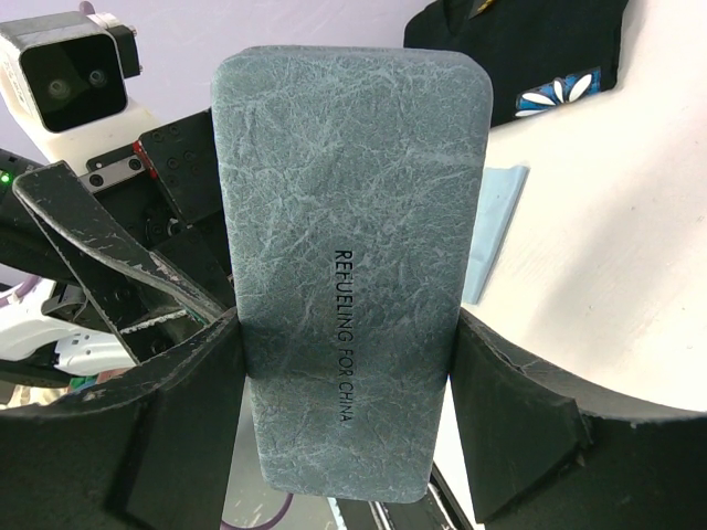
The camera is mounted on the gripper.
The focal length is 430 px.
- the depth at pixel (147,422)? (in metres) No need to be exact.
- approx. 0.07 meters
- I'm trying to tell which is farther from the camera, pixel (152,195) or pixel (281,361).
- pixel (152,195)
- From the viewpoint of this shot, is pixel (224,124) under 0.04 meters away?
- no
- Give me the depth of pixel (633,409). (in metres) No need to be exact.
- approx. 0.06 meters
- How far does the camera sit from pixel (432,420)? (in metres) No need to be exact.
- approx. 0.14 meters
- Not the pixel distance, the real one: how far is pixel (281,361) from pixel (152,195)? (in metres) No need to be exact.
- approx. 0.14 meters
